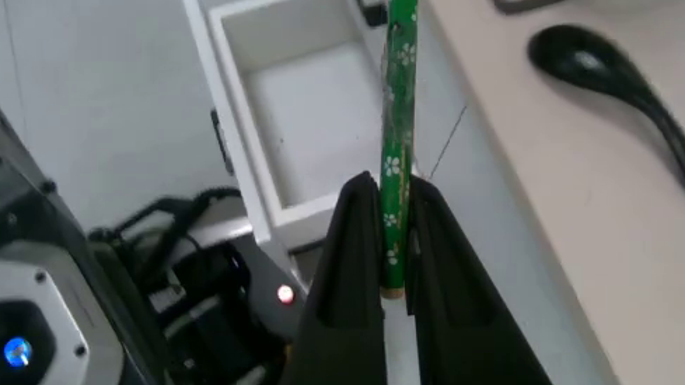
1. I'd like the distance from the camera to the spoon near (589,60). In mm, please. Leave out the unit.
257
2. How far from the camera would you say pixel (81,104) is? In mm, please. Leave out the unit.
1156
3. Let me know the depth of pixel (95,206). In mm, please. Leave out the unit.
1075
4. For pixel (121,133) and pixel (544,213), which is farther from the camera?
pixel (121,133)
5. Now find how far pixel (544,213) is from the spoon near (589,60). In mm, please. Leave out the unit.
92
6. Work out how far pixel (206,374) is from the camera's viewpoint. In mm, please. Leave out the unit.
769
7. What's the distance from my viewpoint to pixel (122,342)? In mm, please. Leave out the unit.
318
